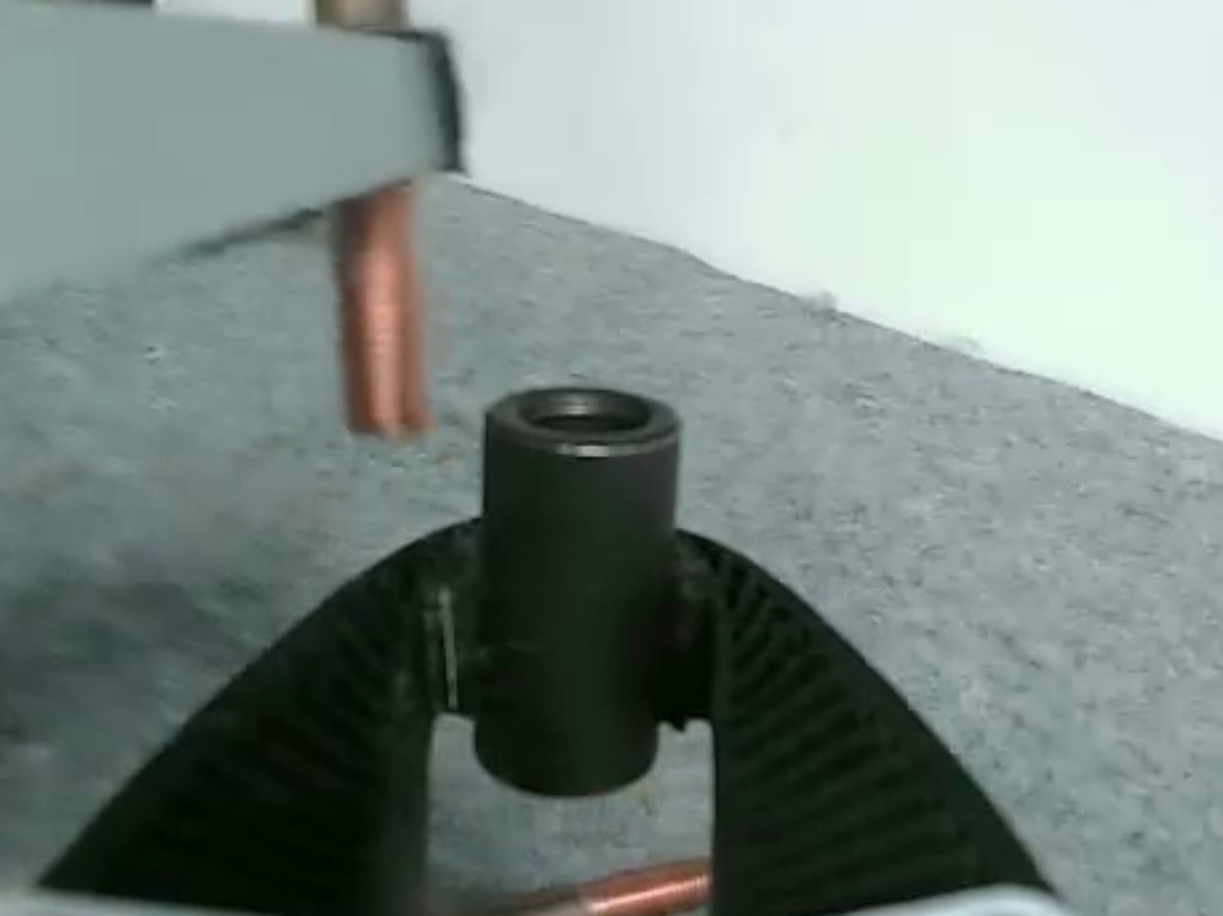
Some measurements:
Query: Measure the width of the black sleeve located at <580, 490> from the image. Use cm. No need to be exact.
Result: About 2 cm.
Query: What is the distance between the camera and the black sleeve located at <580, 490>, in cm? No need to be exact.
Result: The black sleeve located at <580, 490> sits about 11 cm away.
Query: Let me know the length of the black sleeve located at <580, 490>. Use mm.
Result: 40 mm or so.
